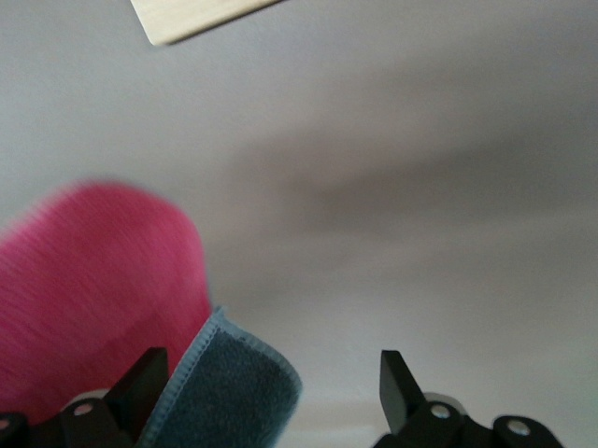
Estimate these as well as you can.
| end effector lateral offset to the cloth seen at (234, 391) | 1.8 centimetres to the left |
